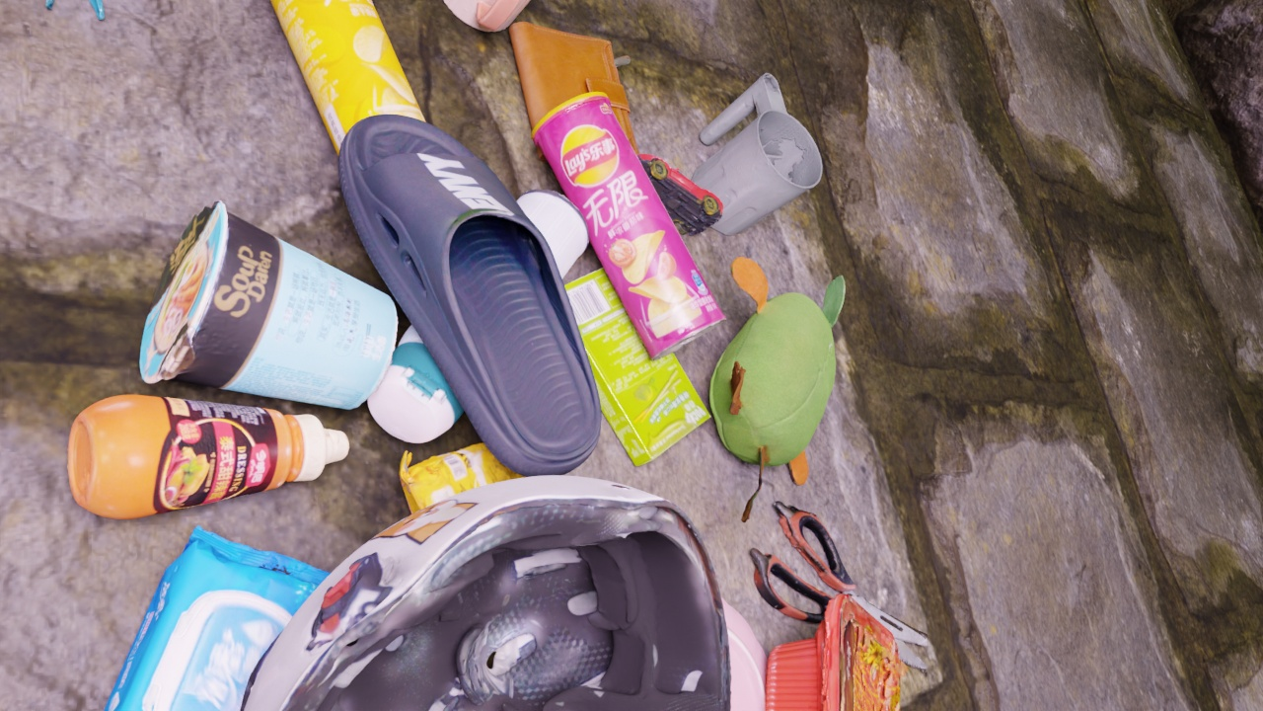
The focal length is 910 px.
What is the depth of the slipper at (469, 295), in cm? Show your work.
Edge pixels: (367, 117), (581, 465)
Actual size across the line of sight ≈ 26.0 cm
Size in the image = √((581 − 367)² + (465 − 117)²) = 409 px
Distance from the camera = focal length × actual size ÷ size in the image = 910 × 26.0 ÷ 409 = 57.8 cm
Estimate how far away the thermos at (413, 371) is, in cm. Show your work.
Edge pixels: (566, 197), (387, 434)
Actual size across the line of sight ≈ 21.3 cm
Size in the image = √((566 − 387)² + (434 − 197)²) = 297 px
Distance from the camera = focal length × actual size ÷ size in the image = 910 × 21.3 ÷ 297 = 65.3 cm
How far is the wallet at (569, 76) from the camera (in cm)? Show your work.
Edge pixels: (514, 22), (638, 153)
Actual size across the line of sight ≈ 16.4 cm
Size in the image = √((638 − 514)² + (153 − 22)²) = 180 px
Distance from the camera = focal length × actual size ÷ size in the image = 910 × 16.4 ÷ 180 = 82.9 cm
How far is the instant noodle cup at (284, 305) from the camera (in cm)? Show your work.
Edge pixels: (164, 268), (376, 386)
Actual size across the line of sight ≈ 14.7 cm
Size in the image = √((376 − 164)² + (386 − 268)²) = 243 px
Distance from the camera = focal length × actual size ÷ size in the image = 910 × 14.7 ÷ 243 = 55.0 cm
